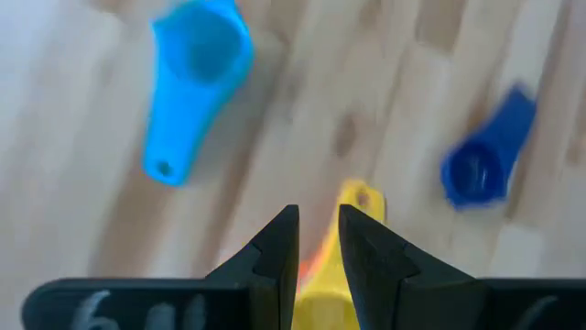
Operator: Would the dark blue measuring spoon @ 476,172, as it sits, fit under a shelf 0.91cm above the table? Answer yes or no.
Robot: no
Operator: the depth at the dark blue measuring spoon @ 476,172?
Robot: 24.1cm
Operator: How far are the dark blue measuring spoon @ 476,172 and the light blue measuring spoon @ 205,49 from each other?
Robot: 23.3cm
